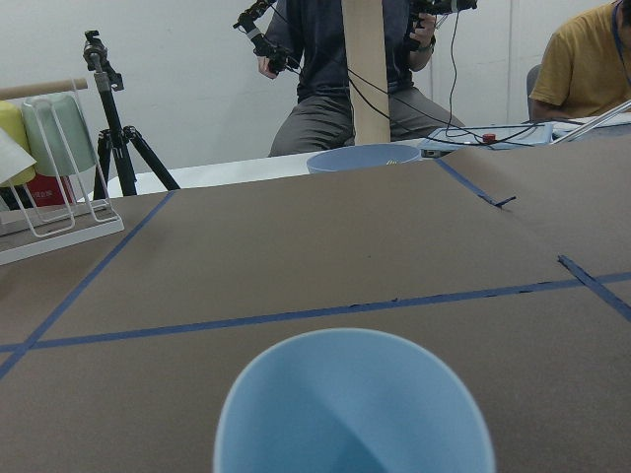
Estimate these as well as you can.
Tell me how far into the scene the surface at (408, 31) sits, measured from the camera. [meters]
around 1.423 m

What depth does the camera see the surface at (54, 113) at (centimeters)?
around 51.7 cm

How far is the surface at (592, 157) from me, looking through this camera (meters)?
around 0.598 m

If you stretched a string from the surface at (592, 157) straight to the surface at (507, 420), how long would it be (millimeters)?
around 505 mm

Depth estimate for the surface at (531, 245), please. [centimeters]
around 38.4 cm

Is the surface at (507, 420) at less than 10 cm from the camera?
no

